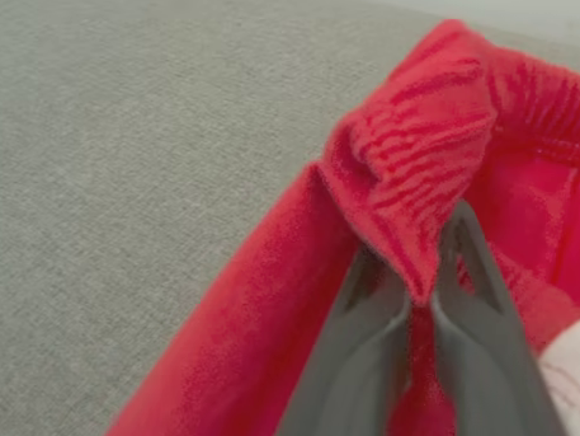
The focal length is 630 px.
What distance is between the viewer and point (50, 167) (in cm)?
30.9

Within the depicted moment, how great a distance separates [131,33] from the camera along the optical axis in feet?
1.335

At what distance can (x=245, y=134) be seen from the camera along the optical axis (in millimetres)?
299

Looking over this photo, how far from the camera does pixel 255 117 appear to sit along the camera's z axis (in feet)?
1.010

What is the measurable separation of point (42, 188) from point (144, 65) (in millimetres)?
104

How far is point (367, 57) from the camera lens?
341mm

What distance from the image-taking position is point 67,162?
0.309 meters

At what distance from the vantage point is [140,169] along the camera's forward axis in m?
0.294

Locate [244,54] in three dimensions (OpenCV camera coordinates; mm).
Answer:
(-24, -93, 364)

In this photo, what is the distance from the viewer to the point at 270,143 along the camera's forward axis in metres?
0.291

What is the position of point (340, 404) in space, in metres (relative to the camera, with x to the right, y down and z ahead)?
(0.006, 0.021, 0.070)

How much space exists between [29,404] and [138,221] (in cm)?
7.8

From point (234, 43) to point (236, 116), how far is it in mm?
81

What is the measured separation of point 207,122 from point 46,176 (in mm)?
72

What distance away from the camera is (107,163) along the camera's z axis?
0.990ft

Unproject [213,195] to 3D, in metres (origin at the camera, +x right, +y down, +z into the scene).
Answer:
(-0.030, -0.010, 0.270)

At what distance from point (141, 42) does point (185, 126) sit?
10.7cm
